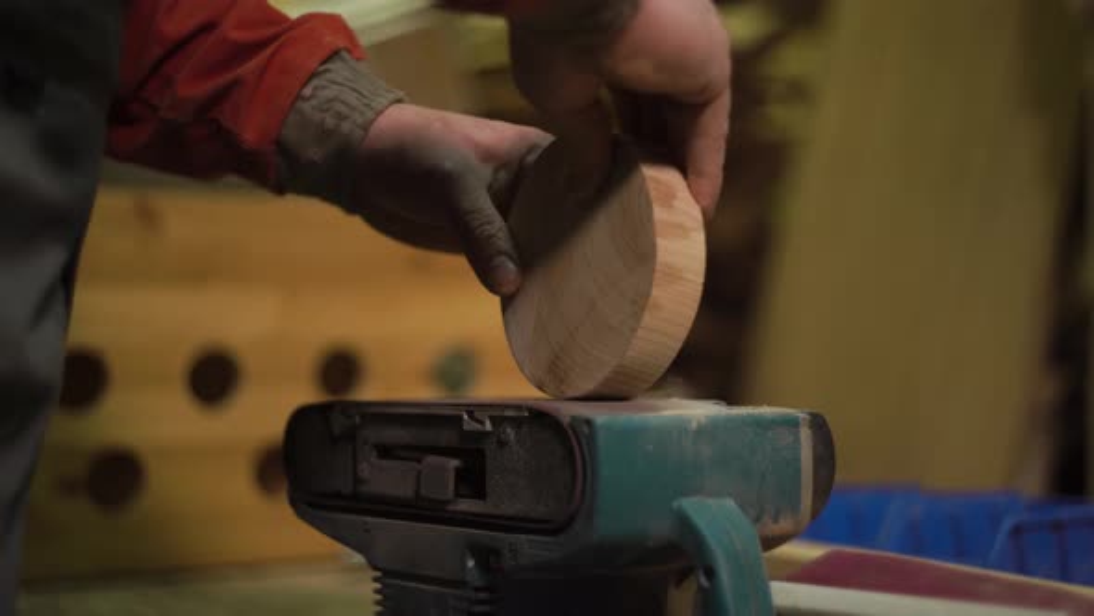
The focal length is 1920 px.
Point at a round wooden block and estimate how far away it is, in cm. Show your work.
Pixel: (603, 277)
Opposite edges: (579, 396), (629, 147)
Span in the image = √((629 − 579)² + (396 − 147)²) = 254 px
Physical span ≈ 16.3 cm
Distance = focal length × physical span ÷ span in the image = 1920 × 16.3 ÷ 254 = 123.2 cm
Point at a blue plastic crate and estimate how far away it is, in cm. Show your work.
Pixel: (950, 526)
Opposite edges: (879, 537), (1022, 511)
Span in the image = √((1022 − 879)² + (537 − 511)²) = 145 px
Physical span ≈ 12.0 cm
Distance = focal length × physical span ÷ span in the image = 1920 × 12.0 ÷ 145 = 158.9 cm
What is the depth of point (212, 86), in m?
1.44
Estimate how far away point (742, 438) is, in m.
1.20
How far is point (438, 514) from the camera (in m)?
1.24
